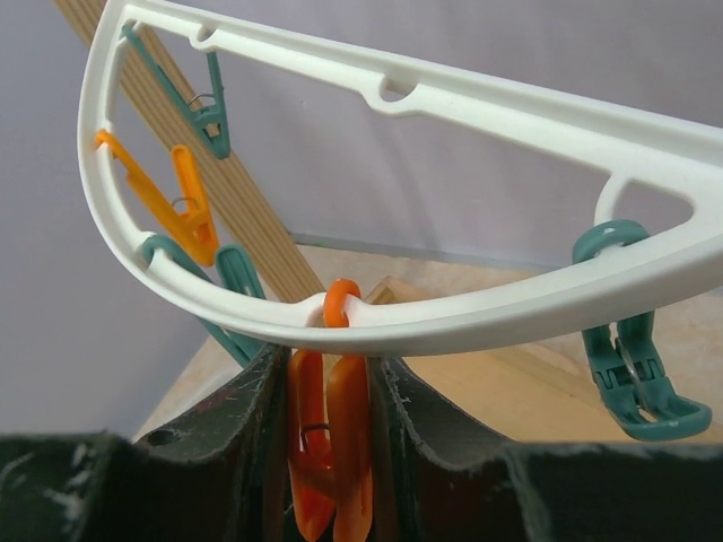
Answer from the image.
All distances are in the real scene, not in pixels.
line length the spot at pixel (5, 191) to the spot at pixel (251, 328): 684 mm
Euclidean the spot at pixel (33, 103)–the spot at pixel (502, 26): 599 mm
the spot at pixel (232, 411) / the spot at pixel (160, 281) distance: 68 mm
